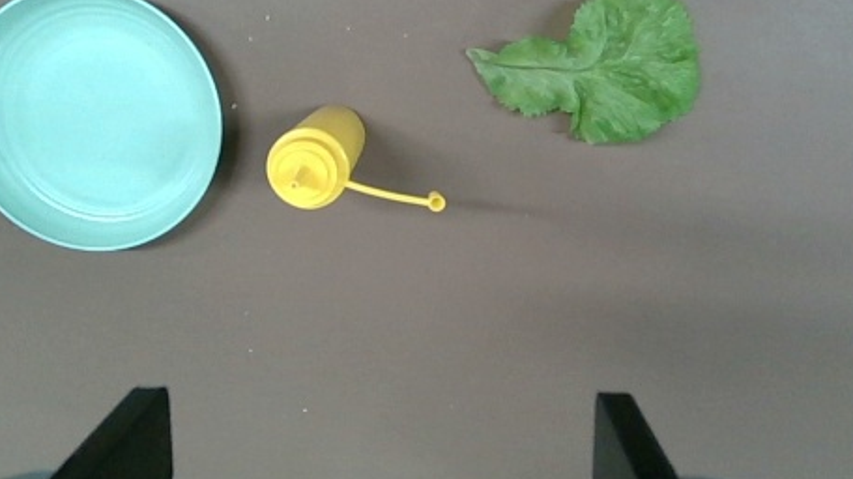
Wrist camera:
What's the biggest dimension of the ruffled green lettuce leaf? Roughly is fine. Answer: 0.14 m
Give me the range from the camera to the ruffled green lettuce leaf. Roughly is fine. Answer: 0.53 m
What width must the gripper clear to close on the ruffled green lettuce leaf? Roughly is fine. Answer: 0.10 m
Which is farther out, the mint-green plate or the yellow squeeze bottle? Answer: the mint-green plate
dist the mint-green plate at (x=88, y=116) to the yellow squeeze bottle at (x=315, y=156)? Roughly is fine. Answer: 0.24 m
